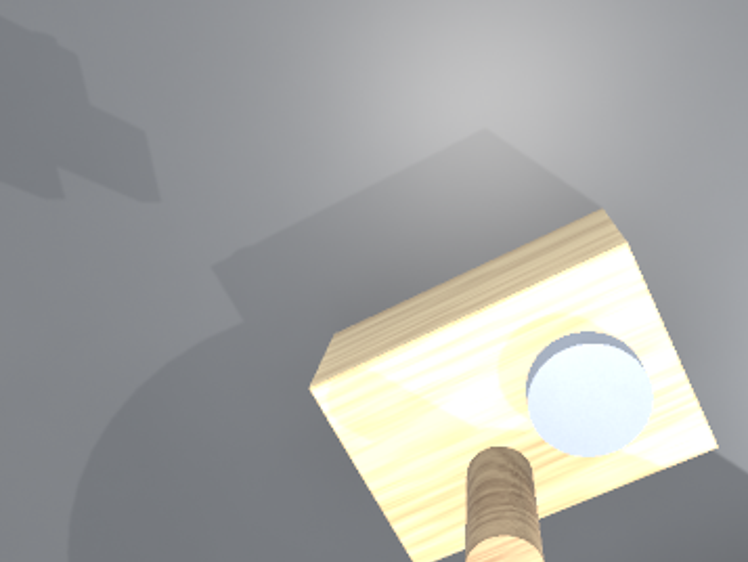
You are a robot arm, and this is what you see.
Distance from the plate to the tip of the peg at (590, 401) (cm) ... 0.7
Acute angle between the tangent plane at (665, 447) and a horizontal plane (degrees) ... 0
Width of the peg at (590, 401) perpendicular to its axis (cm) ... 2.6
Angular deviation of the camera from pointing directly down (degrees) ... 18
